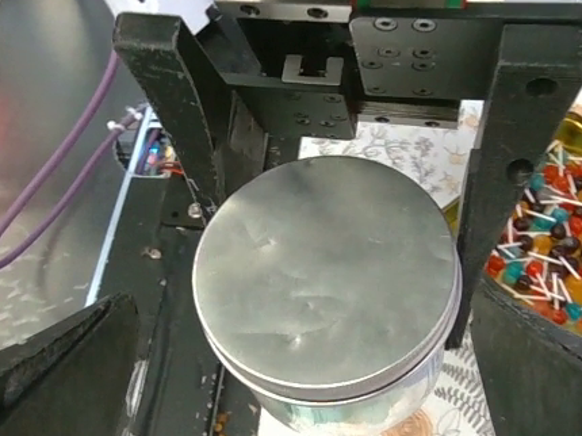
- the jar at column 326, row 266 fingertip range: 1.3 inches.
